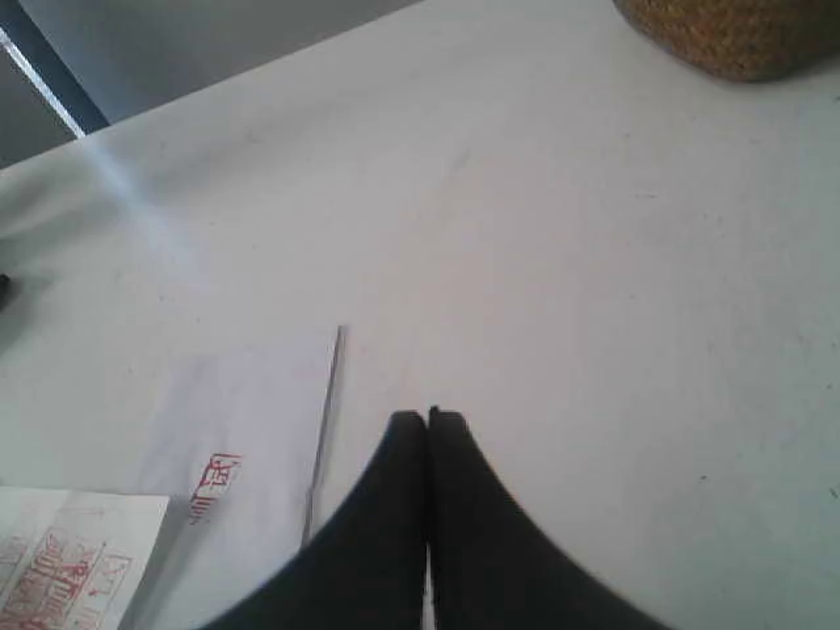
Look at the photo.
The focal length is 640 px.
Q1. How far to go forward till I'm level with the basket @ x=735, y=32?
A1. ~27.8 centimetres

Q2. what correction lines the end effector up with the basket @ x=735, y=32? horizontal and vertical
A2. right by 17.0 centimetres / up by 7.7 centimetres

